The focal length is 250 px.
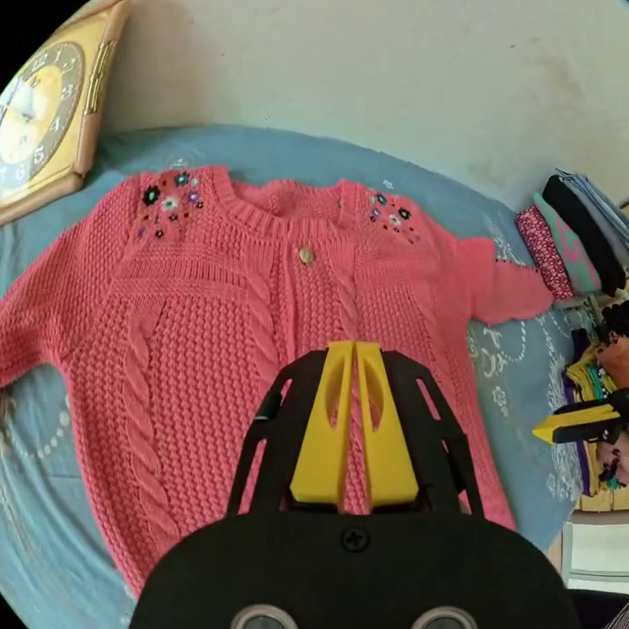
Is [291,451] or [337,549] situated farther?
[291,451]

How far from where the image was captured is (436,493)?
0.163ft

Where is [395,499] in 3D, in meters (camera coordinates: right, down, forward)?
(0.021, 0.050, 0.052)

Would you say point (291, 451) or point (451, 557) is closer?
point (451, 557)

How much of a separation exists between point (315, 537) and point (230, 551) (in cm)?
2.1

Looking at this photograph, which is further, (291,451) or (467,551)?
(291,451)

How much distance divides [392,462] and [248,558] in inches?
1.87

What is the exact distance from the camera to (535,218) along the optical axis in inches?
25.61

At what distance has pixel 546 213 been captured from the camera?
604mm

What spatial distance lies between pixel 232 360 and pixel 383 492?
9.47 inches

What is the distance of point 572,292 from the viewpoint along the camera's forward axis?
56.5 centimetres

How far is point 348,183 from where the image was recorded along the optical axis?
0.465m

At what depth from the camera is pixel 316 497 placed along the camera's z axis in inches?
2.20

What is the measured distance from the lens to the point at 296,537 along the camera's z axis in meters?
0.041

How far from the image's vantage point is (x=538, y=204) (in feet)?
2.068

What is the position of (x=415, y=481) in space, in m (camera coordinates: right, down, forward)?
(0.027, 0.046, 0.055)

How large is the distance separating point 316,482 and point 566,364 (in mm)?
865

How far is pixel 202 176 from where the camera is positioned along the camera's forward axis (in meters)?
0.373

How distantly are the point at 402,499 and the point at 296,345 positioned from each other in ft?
0.799

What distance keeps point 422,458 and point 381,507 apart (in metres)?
0.019

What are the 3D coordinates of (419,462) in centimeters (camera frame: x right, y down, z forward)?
(3.0, 4.3, 5.9)
